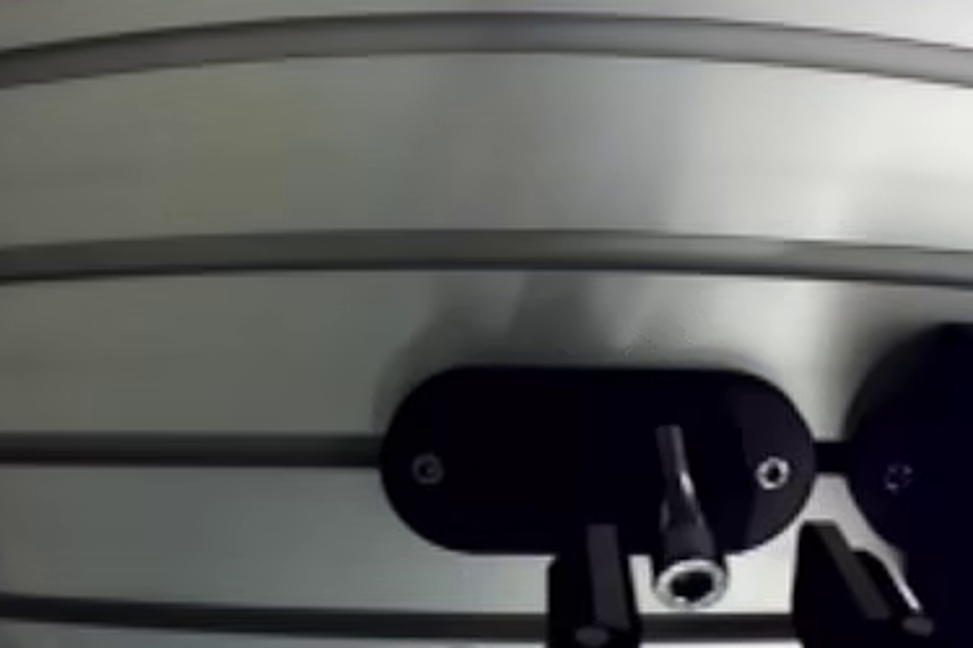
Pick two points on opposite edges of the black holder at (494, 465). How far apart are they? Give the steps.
Physical span ≈ 10.2 cm
Edges: (385, 493), (810, 493)
Span in pixels = 810 - 385 = 425 px
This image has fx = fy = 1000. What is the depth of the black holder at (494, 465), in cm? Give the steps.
Depth = focal length * physical span / span in pixels = 1000 * 10.2 / 425 = 24.0 cm
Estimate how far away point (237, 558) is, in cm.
25.4
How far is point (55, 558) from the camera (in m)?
0.26
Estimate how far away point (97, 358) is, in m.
0.23
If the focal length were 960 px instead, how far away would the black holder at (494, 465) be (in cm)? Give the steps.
Depth = focal length * physical span / span in pixels = 960 * 10.2 / 425 = 23.0 cm
